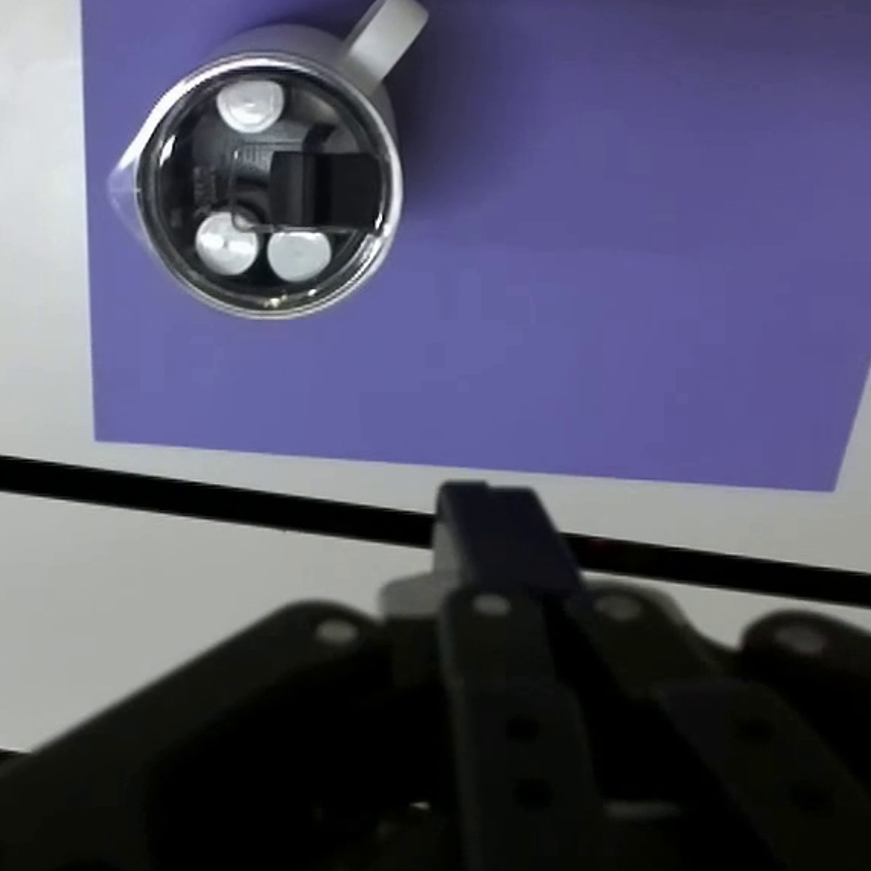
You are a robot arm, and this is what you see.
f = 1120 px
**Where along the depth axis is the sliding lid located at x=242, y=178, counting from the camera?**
Close to 14.3 inches.

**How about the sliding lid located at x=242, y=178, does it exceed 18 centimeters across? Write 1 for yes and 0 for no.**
0

